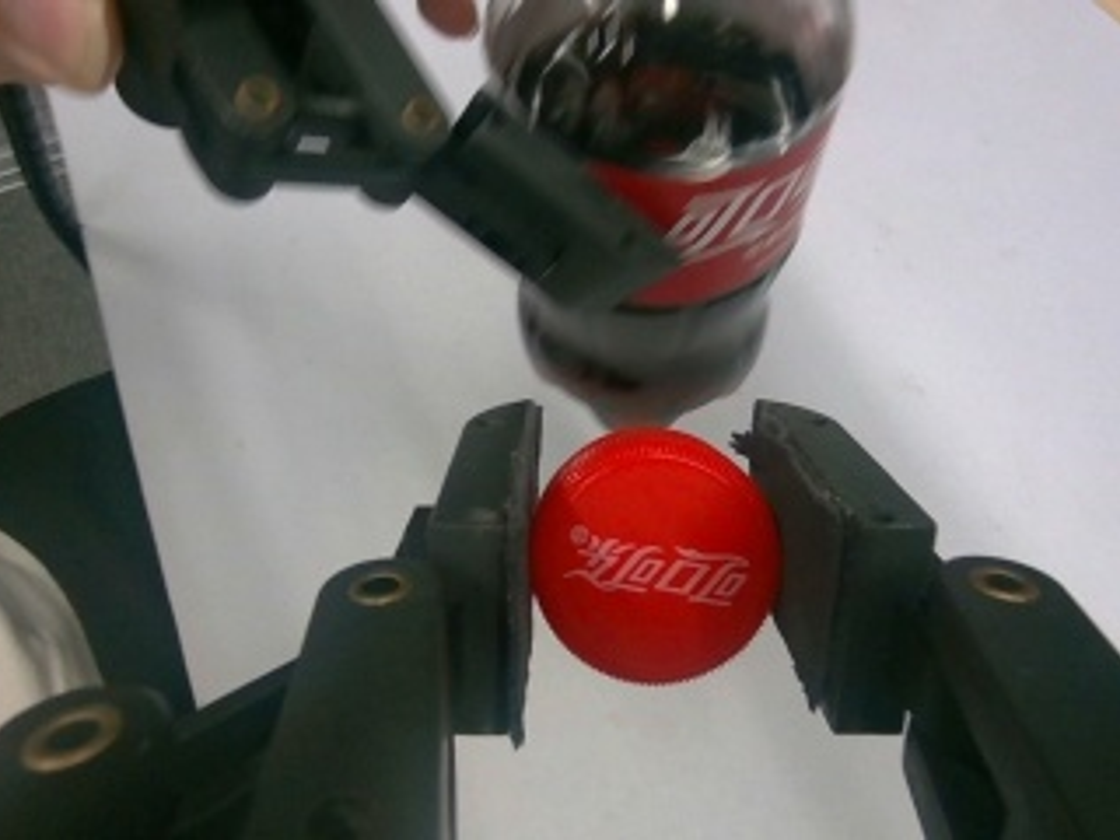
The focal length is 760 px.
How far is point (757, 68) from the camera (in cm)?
10.8
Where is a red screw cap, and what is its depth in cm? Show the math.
Location: (649, 582)
Edge pixels: (656, 428), (656, 684)
Size in pixels = 684 - 428 = 256 px
Actual size ≈ 3.0 cm
Distance = focal length * actual size / size in pixels = 760 * 3.0 / 256 = 8.9 cm
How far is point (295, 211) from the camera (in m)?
0.34
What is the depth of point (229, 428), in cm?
29.3
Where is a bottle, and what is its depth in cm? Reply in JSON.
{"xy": [677, 180], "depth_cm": 11.5}
